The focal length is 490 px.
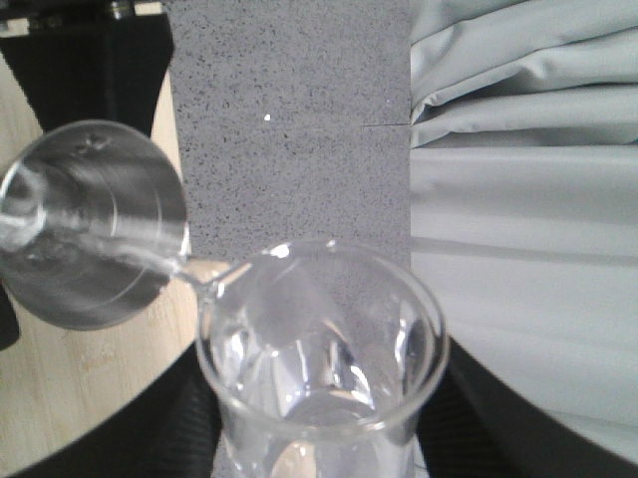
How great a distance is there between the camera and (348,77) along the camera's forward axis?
1.481ft

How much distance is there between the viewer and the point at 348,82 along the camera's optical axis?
1.483 ft

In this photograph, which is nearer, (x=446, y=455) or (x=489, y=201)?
(x=446, y=455)

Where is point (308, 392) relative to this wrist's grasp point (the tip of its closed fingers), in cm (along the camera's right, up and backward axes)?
(-0.4, -0.6, 0.6)

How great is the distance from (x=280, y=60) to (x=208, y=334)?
316mm

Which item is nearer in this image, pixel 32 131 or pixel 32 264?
pixel 32 264

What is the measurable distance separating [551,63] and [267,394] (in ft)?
1.412

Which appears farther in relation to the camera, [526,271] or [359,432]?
[526,271]

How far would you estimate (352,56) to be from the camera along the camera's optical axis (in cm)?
45.3

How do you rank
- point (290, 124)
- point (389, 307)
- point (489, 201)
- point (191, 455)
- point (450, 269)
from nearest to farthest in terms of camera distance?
point (191, 455) < point (389, 307) < point (290, 124) < point (489, 201) < point (450, 269)

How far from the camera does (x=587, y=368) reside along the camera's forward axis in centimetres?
48.9

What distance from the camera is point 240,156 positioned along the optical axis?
0.354 metres

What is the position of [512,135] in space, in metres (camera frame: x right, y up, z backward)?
(0.187, 0.092, -0.484)

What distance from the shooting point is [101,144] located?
0.368ft

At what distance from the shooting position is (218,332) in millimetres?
103

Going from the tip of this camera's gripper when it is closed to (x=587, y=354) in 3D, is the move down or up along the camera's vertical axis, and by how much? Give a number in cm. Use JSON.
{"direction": "down", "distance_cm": 9.3}

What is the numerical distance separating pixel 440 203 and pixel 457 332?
150mm

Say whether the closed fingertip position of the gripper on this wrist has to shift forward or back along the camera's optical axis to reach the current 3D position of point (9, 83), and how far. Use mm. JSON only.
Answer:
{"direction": "forward", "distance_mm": 99}

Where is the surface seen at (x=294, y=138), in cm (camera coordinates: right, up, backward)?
(-2.3, 7.4, -39.9)

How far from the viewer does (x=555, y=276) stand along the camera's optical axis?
20.60 inches

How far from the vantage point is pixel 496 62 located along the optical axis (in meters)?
0.469

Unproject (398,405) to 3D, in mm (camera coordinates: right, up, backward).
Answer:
(15, -35, -95)

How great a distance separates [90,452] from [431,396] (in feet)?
0.205

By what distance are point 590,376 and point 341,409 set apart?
0.472 m

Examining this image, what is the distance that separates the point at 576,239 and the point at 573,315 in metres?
0.080

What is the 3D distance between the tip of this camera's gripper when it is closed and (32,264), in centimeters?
7.4

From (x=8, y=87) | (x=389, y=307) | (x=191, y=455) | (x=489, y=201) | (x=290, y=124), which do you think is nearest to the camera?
(x=191, y=455)
